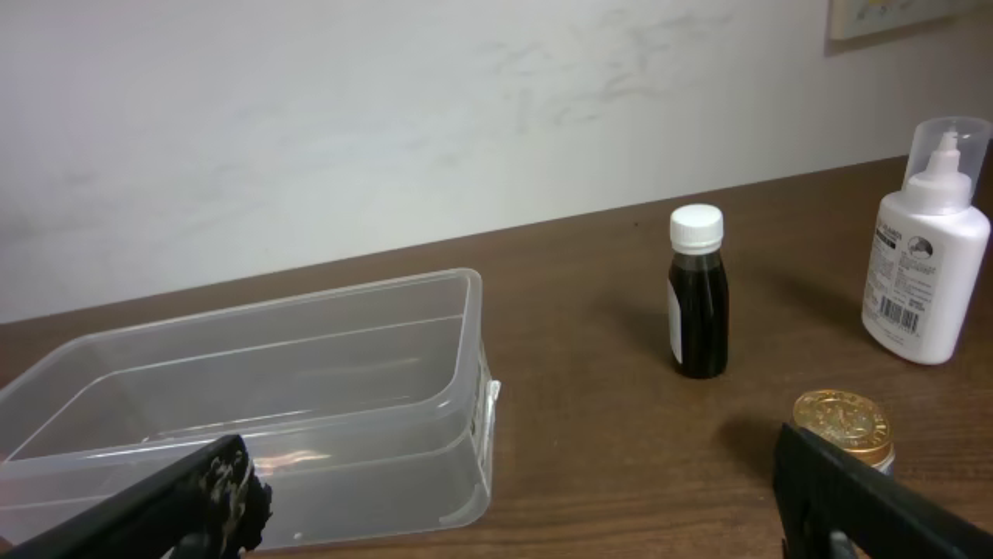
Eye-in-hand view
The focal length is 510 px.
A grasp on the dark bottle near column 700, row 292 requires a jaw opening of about 36 mm.
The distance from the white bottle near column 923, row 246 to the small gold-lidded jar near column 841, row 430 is 130 mm.
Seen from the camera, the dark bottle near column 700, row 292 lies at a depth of 309 mm.
